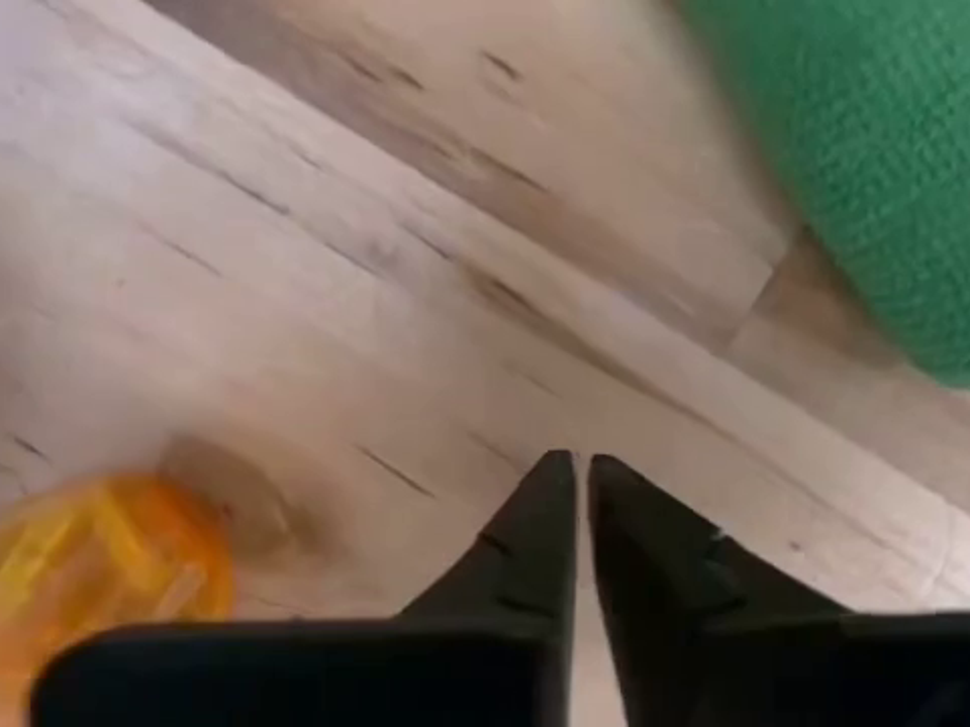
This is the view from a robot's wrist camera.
The estimated depth of the bottle from the camera is 98 millimeters.
In the gripper frame, the bottle's up/down displacement from the approach line is 6 millimeters down.
With the gripper as reference, the bottle sits to the left.
To point right at the green woven bandage roll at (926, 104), I need to shift 42 millimeters right and 58 millimeters up.
